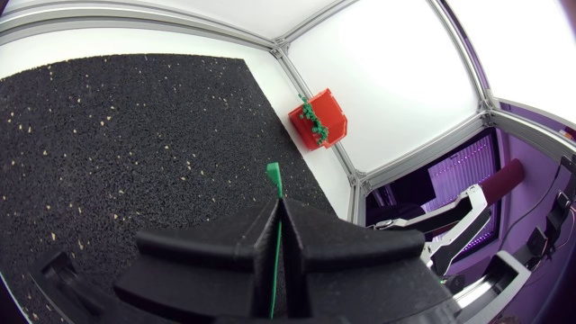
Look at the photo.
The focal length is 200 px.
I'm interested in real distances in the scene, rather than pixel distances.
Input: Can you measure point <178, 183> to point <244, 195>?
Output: about 10.9 centimeters
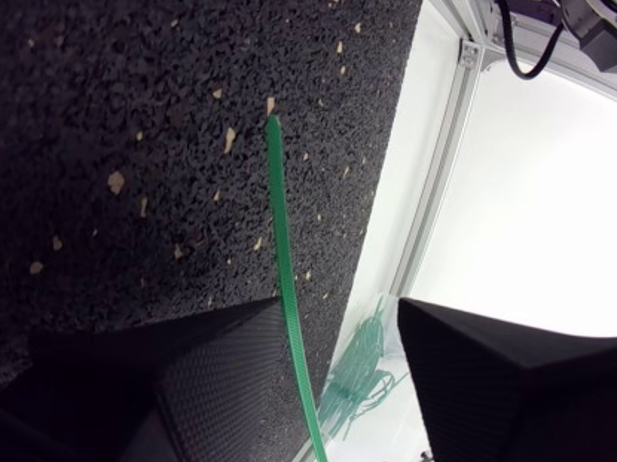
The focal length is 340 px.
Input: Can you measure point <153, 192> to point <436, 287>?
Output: about 70.4 centimeters
